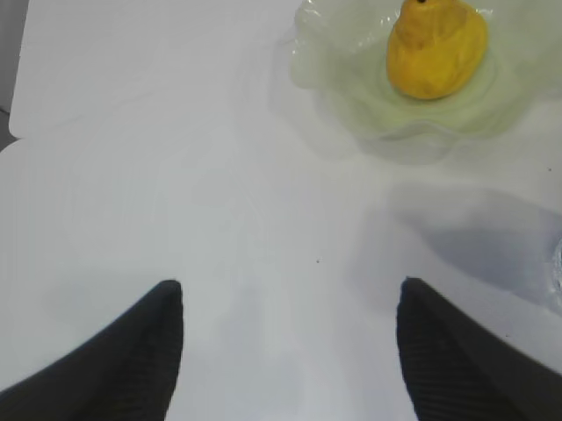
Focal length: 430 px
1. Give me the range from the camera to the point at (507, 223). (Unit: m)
Approx. 0.280 m
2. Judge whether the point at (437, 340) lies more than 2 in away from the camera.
Yes
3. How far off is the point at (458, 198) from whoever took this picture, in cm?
Approx. 29.7 cm
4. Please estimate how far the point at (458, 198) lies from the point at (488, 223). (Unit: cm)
Approx. 2.5 cm
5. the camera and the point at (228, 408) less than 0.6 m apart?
Yes
